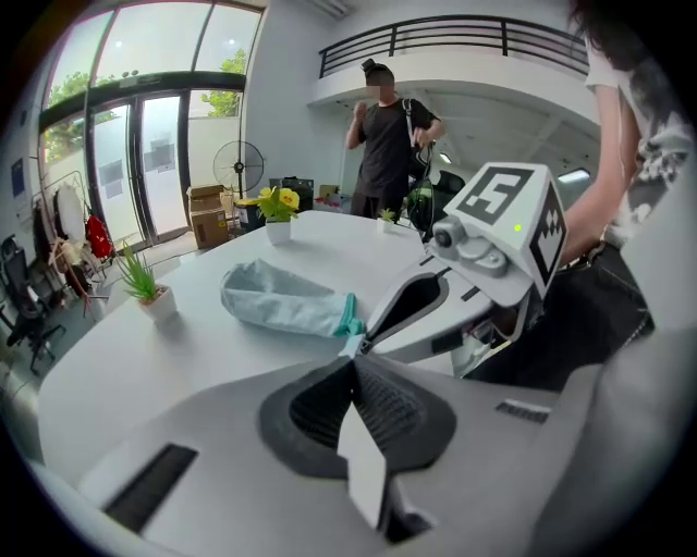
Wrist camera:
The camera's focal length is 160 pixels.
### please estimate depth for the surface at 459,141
307.6 cm.

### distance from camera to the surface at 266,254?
38.8 cm.

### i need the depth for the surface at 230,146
179.4 cm.

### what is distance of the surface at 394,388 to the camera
6.3 cm.

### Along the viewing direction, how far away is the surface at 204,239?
178.2 cm.

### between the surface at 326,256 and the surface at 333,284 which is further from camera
The surface at 326,256.

